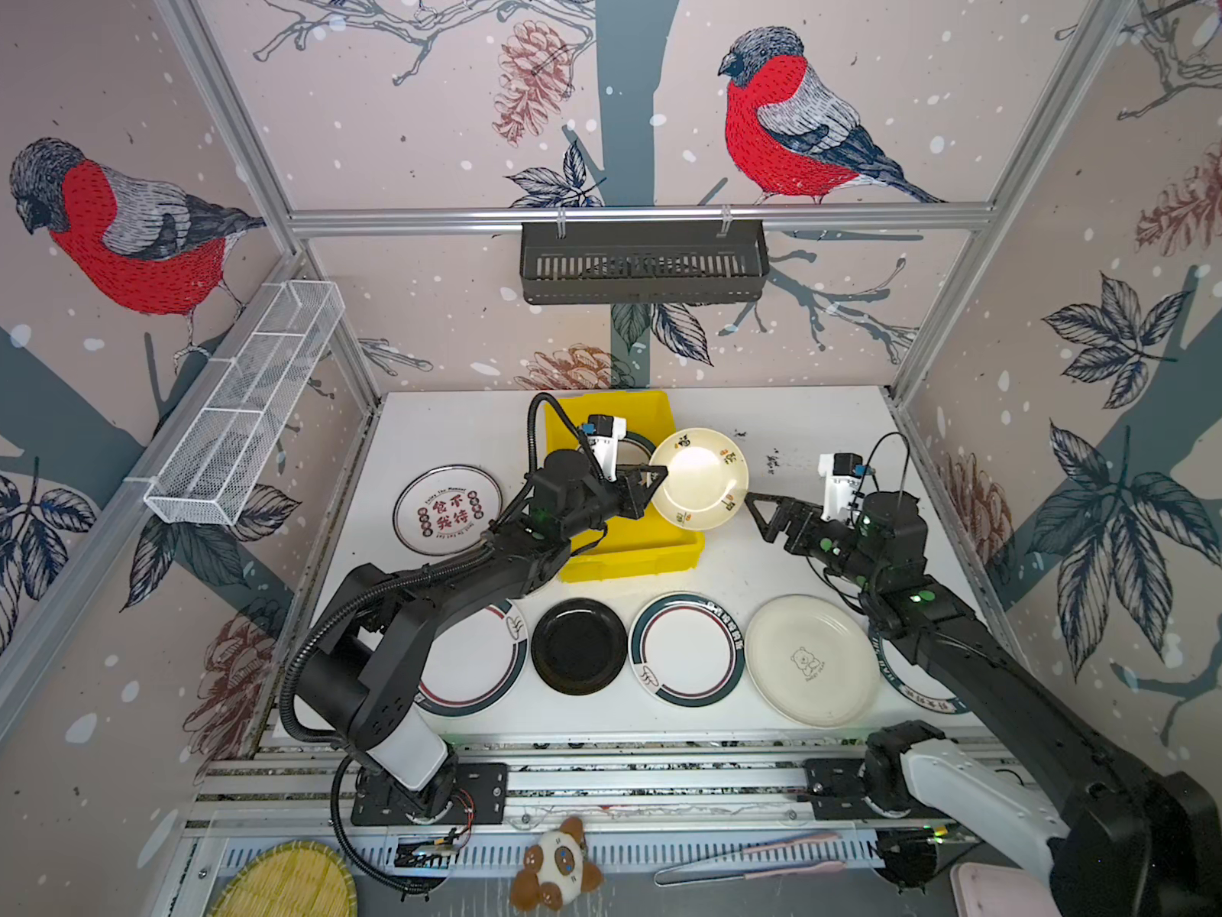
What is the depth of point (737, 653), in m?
0.861
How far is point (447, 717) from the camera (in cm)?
79.9
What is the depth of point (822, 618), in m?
0.898
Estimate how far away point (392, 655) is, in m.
0.454
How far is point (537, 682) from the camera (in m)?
0.840
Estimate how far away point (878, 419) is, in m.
1.219
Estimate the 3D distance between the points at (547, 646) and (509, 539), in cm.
29.7
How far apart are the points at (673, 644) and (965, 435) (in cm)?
75.2
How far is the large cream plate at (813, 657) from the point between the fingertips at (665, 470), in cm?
37.4
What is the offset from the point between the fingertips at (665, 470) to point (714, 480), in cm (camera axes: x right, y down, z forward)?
7.4, 1.5, 0.1
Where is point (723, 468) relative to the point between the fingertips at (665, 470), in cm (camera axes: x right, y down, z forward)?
8.9, -0.2, 0.9
